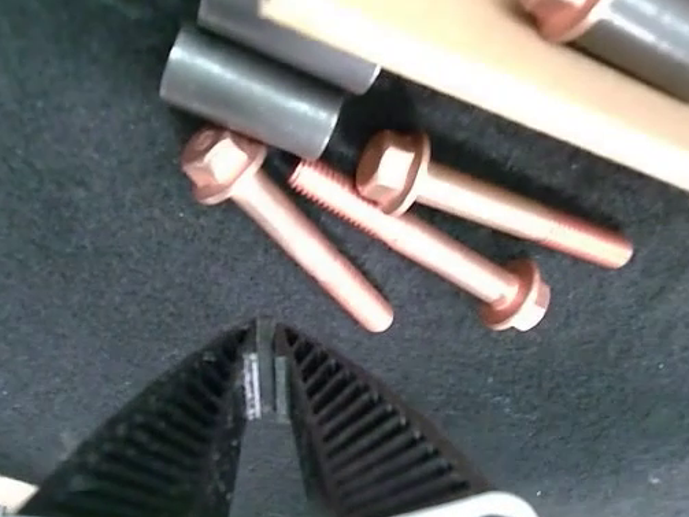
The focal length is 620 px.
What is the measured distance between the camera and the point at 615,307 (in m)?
0.18

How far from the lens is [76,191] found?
16.3 centimetres

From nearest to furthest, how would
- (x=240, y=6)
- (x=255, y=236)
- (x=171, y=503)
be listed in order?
(x=171, y=503) < (x=240, y=6) < (x=255, y=236)

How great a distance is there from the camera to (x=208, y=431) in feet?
0.33

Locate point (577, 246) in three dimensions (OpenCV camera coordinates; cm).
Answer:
(5.9, -0.3, 16.1)

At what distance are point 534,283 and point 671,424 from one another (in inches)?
3.19

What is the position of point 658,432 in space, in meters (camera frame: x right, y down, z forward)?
(0.102, 0.056, 0.207)

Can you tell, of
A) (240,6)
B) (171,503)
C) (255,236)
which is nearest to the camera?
(171,503)

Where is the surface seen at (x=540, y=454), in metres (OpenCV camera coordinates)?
(0.068, 0.068, 0.220)

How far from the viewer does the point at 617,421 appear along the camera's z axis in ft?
0.68

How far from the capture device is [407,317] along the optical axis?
18.8cm

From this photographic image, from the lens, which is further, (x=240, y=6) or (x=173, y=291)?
(x=173, y=291)

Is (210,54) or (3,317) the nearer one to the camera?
(210,54)

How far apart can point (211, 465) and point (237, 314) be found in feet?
0.31

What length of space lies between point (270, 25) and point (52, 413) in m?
0.17

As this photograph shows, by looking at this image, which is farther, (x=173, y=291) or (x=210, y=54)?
(x=173, y=291)

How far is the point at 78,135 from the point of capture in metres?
0.15

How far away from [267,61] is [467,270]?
7.5cm

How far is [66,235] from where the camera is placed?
17.2cm

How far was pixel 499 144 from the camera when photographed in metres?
0.15

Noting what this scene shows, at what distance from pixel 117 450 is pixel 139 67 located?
3.53 inches

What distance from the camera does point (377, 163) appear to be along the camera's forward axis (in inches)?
5.72

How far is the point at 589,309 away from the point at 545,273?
0.02 metres
